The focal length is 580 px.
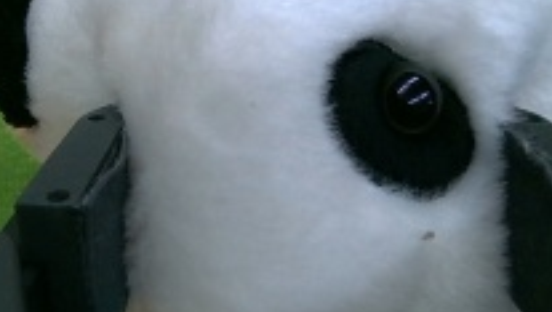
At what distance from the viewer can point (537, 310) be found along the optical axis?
80 mm

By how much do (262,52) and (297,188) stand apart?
2.2cm

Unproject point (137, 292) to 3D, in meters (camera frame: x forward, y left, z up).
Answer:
(0.088, 0.021, -0.021)

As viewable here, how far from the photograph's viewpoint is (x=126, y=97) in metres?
0.09

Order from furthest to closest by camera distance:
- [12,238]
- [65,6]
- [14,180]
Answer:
[14,180] > [65,6] > [12,238]

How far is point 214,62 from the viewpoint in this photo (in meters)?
0.09

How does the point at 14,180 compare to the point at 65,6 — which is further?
the point at 14,180

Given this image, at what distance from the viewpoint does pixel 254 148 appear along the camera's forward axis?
0.09m

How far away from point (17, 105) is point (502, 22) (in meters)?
0.09

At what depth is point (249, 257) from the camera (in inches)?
3.14

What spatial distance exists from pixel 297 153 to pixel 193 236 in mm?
21

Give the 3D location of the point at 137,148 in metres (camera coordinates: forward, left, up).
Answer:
(0.088, 0.021, 0.001)

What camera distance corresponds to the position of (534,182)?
0.260 feet

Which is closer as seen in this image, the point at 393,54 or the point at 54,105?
the point at 393,54

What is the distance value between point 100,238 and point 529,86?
0.07m

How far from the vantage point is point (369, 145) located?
92mm

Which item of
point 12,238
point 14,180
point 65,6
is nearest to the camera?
point 12,238

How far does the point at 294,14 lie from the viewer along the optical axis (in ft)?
0.29

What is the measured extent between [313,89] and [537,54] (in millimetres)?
33

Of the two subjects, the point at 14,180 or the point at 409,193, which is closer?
the point at 409,193

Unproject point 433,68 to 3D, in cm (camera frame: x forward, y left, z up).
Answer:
(8.3, -2.2, 1.3)

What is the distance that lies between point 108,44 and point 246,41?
0.02 m

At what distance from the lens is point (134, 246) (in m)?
0.09
